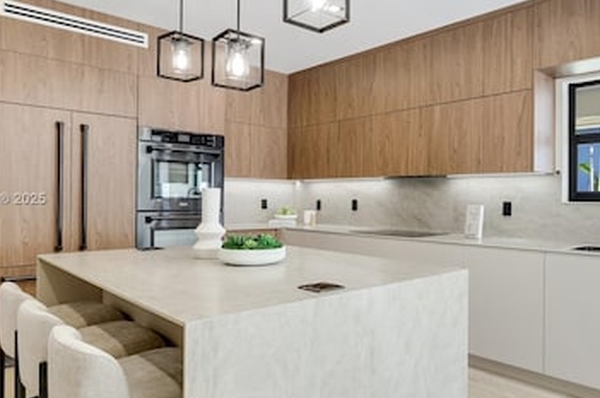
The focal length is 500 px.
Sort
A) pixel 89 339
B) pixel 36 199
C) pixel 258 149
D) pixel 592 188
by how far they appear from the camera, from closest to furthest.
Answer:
pixel 89 339 < pixel 592 188 < pixel 36 199 < pixel 258 149

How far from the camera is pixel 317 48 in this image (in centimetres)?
480

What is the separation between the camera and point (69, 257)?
2.75 meters

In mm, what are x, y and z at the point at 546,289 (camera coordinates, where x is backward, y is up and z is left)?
(-2935, -571, -1556)

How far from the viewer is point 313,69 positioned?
542 cm

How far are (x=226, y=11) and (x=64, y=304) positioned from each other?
2402 mm

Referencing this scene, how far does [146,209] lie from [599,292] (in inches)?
139

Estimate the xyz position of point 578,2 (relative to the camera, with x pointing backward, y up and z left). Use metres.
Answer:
(-3.06, 1.31, -1.85)

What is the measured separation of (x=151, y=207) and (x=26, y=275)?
1018 mm

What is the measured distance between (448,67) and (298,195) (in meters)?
2.61

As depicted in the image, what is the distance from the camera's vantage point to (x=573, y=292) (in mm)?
2798

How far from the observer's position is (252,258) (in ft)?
7.60

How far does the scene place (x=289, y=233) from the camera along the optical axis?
5190 mm

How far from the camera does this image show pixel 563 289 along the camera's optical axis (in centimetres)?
285

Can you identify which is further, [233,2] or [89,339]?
[233,2]

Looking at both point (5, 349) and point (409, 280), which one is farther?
point (5, 349)

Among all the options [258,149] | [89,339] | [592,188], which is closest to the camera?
[89,339]

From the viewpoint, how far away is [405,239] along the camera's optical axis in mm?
3846

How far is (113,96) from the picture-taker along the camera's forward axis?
434cm

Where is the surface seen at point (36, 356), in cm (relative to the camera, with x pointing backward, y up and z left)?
(-180, -52, 85)

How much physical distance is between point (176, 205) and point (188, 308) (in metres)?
3.29

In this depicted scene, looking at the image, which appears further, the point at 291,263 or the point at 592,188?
the point at 592,188

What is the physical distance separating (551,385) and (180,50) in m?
3.03
